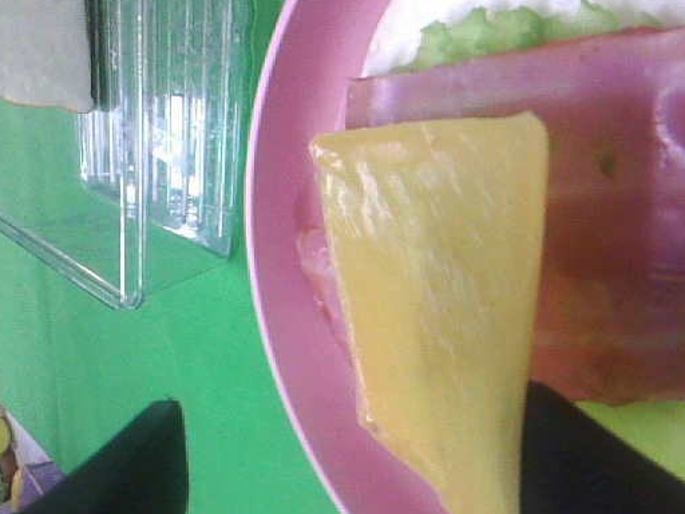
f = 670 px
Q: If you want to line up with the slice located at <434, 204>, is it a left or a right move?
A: right
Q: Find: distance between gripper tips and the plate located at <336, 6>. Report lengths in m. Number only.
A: 0.110
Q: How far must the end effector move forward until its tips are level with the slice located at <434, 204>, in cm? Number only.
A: 0.7
